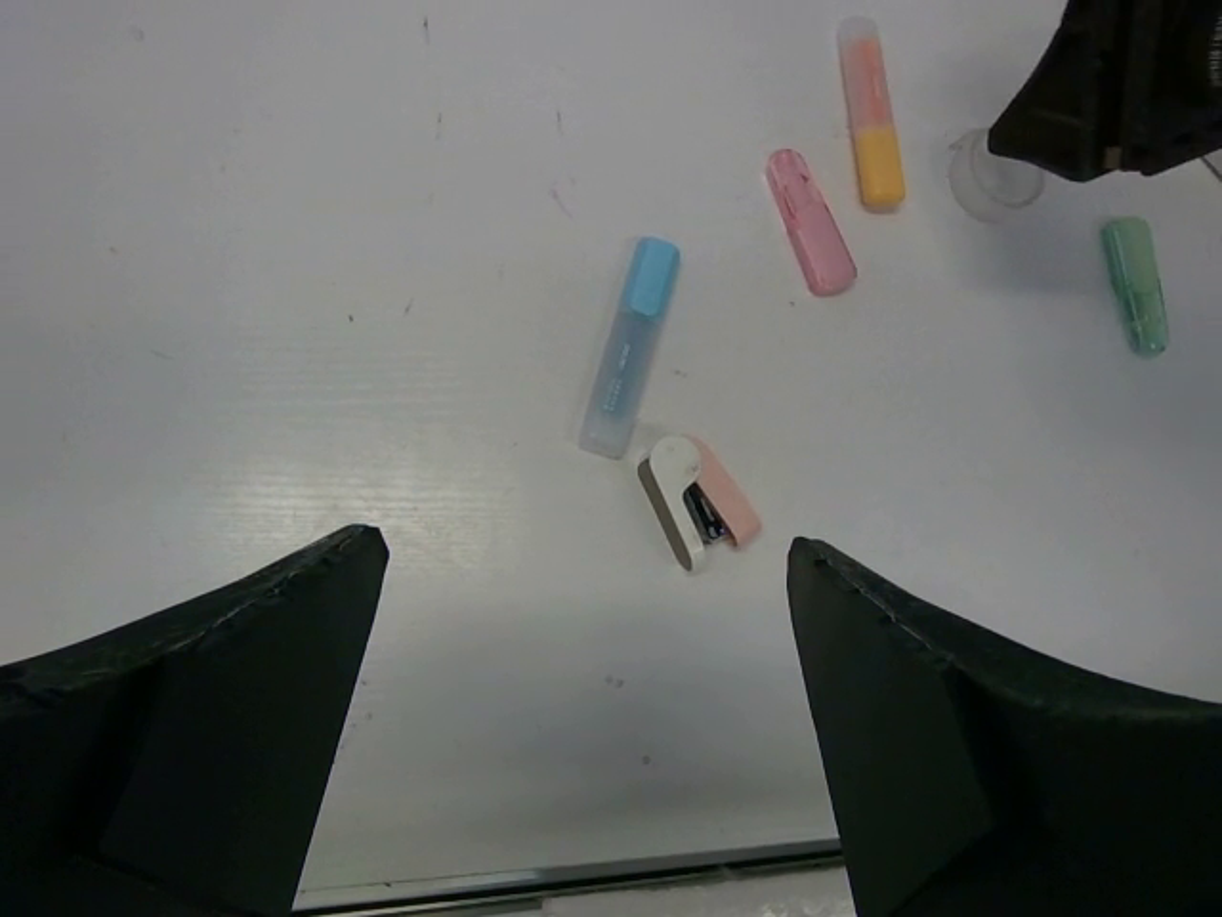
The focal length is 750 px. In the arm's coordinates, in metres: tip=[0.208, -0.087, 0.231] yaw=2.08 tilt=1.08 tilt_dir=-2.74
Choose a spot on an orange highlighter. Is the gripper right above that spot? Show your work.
Orange highlighter: at (871, 123)
Where the gripper would land: (512, 582)
Gap right in the picture ≈ 0.193 m
Gap up in the picture ≈ 0.257 m
Picture right, in the arm's axes = (cos(yaw), sin(yaw)) = (cos(2.08), sin(2.08)) = (-0.487, 0.873)
Picture up, in the arm's axes = (-sin(yaw), cos(yaw)) = (-0.873, -0.487)
Move = gap right × picture right + gap up × picture up = 0.193 × (-0.487, 0.873) + 0.257 × (-0.873, -0.487) = (-0.318, 0.043) m
Goal = tip + move = (0.208, -0.087) + (-0.318, 0.043) = (-0.110, -0.044) m
Length of the move = √((-0.318)² + 0.043²) = 0.321 m
Lined up (within 0.02 m)? 0.321 ≥ 0.02, so no
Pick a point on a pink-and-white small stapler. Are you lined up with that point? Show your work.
Pink-and-white small stapler: at (701, 507)
Where the gripper would land: (512, 582)
Gap right in the picture ≈ 0.089 m
Gap up in the picture ≈ 0.036 m
Picture right, in the arm's axes = (cos(yaw), sin(yaw)) = (cos(2.08), sin(2.08)) = (-0.487, 0.873)
Picture up, in the arm's axes = (-sin(yaw), cos(yaw)) = (-0.873, -0.487)
Move = gap right × picture right + gap up × picture up = 0.089 × (-0.487, 0.873) + 0.036 × (-0.873, -0.487) = (-0.075, 0.060) m
Goal = tip + move = (0.208, -0.087) + (-0.075, 0.060) = (0.133, -0.027) m
Length of the move = √((-0.075)² + 0.060²) = 0.096 m
Lined up (within 0.02 m)? 0.096 ≥ 0.02, so no
